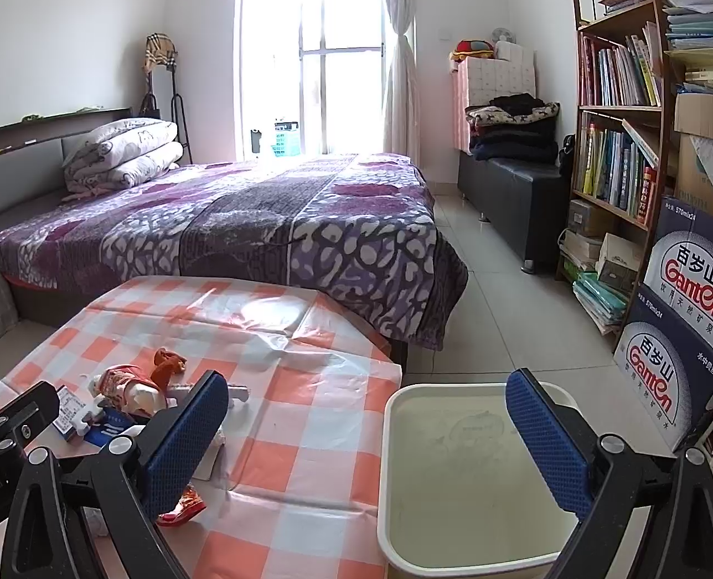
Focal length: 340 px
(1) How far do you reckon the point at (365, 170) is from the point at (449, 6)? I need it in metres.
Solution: about 1.892 metres
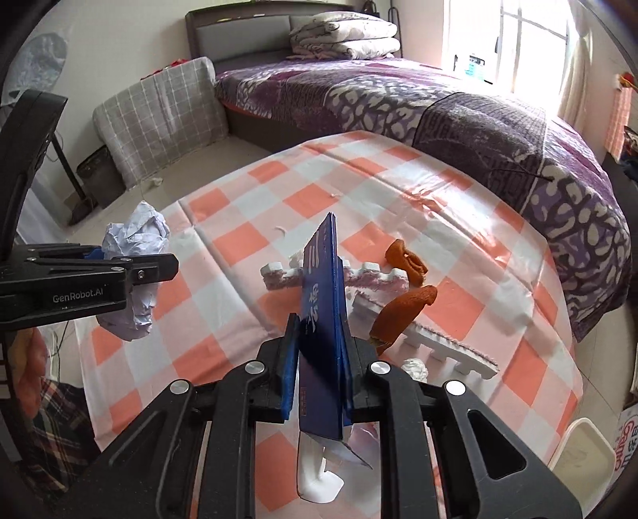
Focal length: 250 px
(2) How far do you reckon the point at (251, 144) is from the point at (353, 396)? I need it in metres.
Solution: about 1.238 metres
